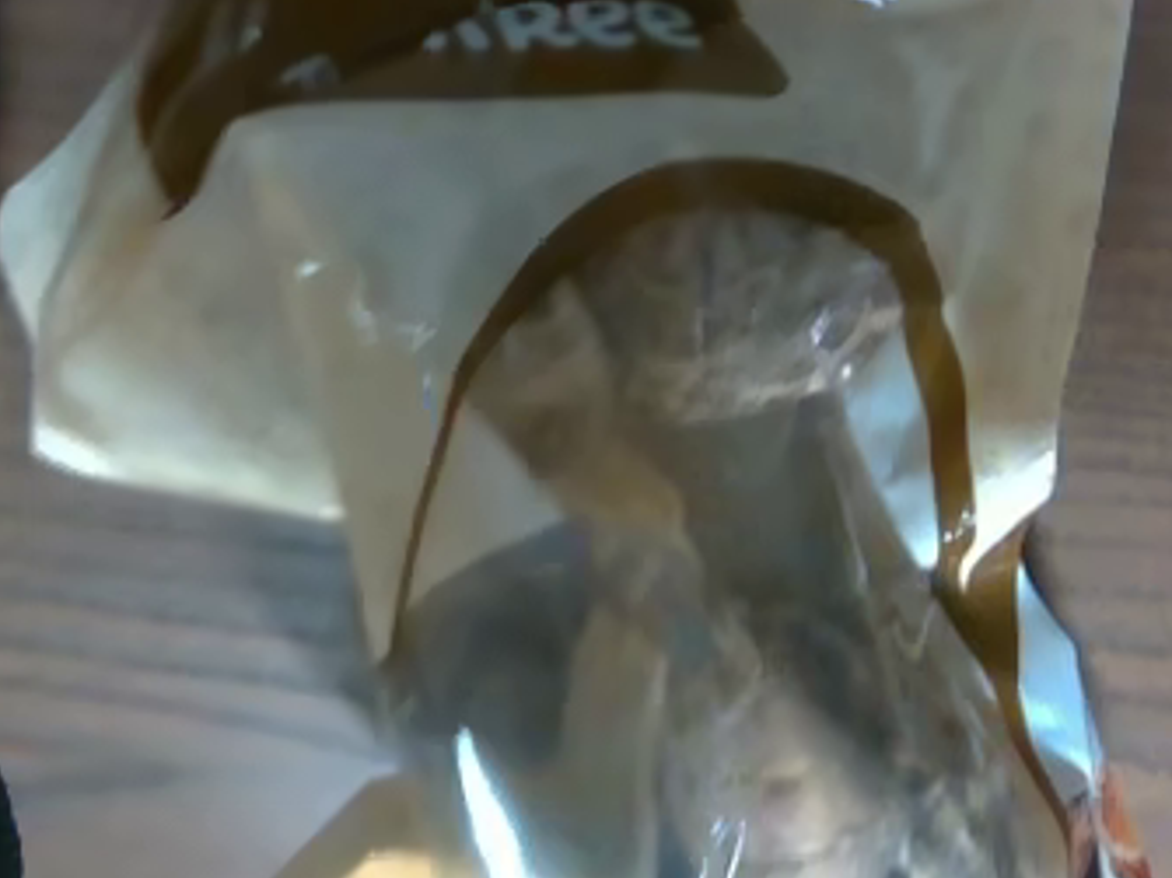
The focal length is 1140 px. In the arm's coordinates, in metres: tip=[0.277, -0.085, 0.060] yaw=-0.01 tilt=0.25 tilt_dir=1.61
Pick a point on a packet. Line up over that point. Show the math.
Packet: at (718, 494)
Where the gripper would land: (543, 781)
Gap right in the image ≈ 0.017 m
Gap up in the image ≈ 0.023 m
Image right, in the arm's axes = (cos(yaw), sin(yaw)) = (cos(-0.01), sin(-0.01)) = (1.000, -0.010)
Image up, in the arm's axes = (-sin(yaw), cos(yaw)) = (0.010, 1.000)
Move = gap right × image right + gap up × image up = 0.017 × (1.000, -0.010) + 0.023 × (0.010, 1.000) = (0.017, 0.023) m
Goal = tip + move = (0.277, -0.085) + (0.017, 0.023) = (0.294, -0.062) m
Distance to move = √(0.017² + 0.023²) = 0.029 m
Lined up already (within 0.02 m)? 0.029 ≥ 0.02, so no
